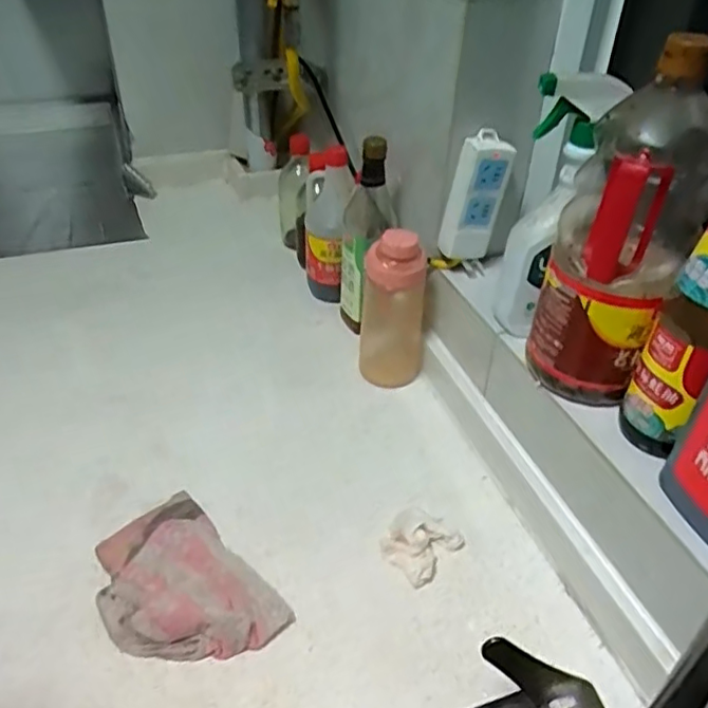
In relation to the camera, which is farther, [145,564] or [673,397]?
[145,564]

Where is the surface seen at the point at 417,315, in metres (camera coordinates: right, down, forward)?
(0.078, -0.047, 0.781)

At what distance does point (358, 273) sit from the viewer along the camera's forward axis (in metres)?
0.820

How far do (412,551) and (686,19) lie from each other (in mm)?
641

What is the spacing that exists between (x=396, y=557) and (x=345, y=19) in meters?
0.773

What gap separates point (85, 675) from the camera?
495 mm

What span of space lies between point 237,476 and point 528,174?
465 mm

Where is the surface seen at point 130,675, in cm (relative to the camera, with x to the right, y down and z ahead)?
(-17.4, 25.1, 49.8)

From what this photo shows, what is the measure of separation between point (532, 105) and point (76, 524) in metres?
0.638

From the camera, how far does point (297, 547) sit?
1.969 feet

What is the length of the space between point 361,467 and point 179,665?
0.263m

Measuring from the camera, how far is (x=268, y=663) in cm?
51.2

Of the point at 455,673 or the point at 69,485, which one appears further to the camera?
the point at 69,485

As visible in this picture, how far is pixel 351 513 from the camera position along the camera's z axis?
0.636 m

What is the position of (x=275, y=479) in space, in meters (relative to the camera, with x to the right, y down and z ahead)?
(-0.082, 0.131, 0.669)

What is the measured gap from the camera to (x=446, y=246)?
0.724 metres

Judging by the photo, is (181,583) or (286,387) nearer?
(181,583)

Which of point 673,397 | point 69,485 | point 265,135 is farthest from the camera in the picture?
point 265,135

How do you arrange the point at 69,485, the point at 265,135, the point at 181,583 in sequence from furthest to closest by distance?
the point at 265,135 → the point at 69,485 → the point at 181,583

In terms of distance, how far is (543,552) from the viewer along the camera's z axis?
62.6 centimetres

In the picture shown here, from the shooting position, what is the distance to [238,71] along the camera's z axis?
49.39 inches

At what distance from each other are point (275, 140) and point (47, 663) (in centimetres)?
106.7

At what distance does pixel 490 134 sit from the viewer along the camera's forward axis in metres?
0.689
